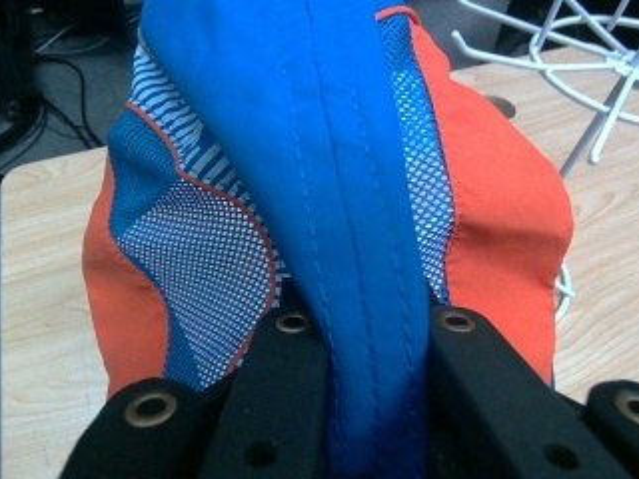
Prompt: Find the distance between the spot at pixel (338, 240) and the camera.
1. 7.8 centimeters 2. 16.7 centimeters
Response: 1

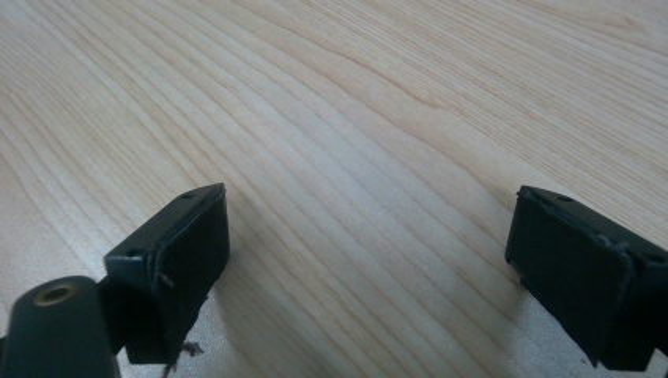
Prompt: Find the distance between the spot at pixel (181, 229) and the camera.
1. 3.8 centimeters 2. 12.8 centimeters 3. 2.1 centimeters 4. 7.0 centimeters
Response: 4

